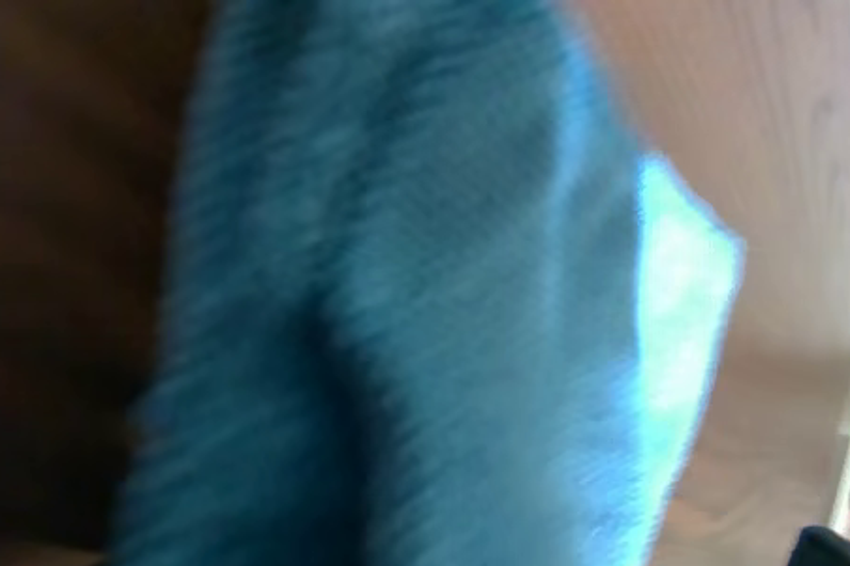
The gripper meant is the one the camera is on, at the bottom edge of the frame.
Prompt: Under 1.1 centimetres from my fingertips to the cloth at x=367, y=561? Return JSON.
Response: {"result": false}

